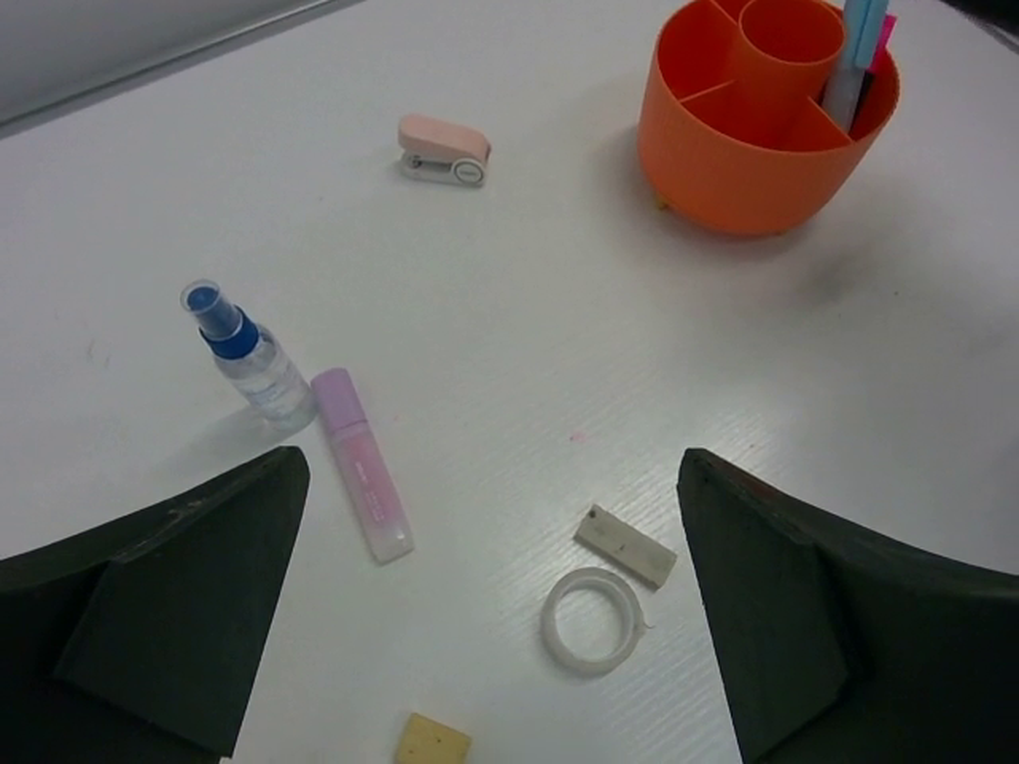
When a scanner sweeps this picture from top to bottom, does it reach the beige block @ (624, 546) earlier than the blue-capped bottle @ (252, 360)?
no

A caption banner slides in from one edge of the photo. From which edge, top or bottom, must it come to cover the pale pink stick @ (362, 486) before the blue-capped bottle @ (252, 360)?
bottom

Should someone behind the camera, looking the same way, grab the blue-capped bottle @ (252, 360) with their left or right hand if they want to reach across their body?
right

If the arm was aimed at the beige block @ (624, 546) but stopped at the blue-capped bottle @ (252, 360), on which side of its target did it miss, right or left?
left

